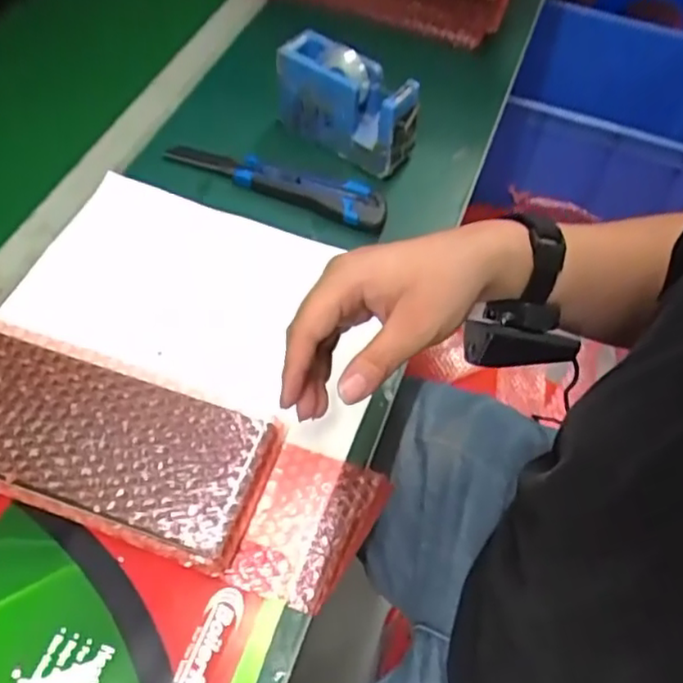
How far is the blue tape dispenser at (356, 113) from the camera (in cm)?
59.8
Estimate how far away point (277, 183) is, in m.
0.563
